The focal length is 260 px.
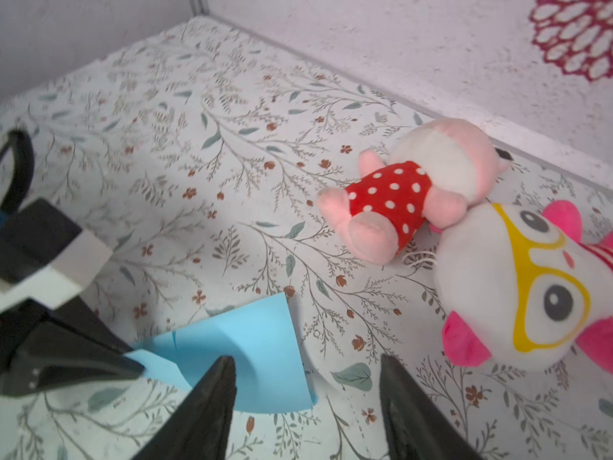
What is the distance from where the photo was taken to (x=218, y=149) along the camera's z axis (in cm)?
35.8

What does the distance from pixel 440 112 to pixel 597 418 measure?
14.90 inches

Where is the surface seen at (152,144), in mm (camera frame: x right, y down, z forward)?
(-219, -114, 365)

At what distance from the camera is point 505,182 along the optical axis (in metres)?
0.321

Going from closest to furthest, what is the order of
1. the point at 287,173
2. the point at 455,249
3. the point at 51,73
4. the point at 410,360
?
the point at 455,249, the point at 410,360, the point at 287,173, the point at 51,73

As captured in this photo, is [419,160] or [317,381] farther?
[419,160]

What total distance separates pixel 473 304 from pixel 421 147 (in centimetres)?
14.1

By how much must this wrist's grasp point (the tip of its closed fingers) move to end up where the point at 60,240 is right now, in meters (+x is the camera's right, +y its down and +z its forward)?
(-0.131, -0.043, 0.043)

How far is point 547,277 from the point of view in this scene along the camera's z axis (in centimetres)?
17.1

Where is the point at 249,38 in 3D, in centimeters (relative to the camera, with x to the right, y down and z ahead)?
(-11.8, -37.0, 52.1)

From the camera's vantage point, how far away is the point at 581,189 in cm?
31.4

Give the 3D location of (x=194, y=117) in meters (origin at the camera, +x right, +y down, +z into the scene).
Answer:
(-0.172, -0.162, 0.394)

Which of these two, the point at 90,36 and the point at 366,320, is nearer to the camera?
the point at 366,320

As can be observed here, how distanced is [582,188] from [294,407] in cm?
41.2

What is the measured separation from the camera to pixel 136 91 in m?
0.430

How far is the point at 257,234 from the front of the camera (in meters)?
0.288

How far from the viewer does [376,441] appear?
0.647 ft

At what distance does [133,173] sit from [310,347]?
0.304m

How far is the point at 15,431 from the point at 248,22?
2.259 ft

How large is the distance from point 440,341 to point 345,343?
0.277 ft

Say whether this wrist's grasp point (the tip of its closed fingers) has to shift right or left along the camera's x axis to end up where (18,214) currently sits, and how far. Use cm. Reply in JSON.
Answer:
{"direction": "left", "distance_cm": 14.1}

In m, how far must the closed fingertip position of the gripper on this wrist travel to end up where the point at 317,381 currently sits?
0.140

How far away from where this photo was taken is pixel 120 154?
0.356 meters

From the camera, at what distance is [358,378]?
21.8 cm

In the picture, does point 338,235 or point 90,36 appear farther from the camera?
point 90,36

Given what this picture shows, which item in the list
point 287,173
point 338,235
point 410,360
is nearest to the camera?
point 410,360

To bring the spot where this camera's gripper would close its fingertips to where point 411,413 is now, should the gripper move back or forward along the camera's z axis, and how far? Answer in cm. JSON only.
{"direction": "back", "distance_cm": 2.7}
